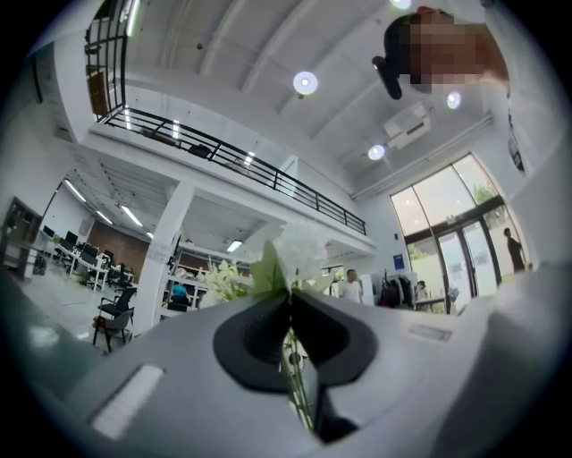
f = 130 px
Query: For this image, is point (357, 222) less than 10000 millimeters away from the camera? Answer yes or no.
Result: Yes.
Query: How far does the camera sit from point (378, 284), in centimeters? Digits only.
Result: 365
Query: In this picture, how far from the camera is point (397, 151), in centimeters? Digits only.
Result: 385
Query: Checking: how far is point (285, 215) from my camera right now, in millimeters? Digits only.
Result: 2445
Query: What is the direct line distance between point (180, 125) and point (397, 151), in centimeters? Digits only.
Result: 665
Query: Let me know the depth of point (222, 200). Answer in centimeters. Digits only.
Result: 197
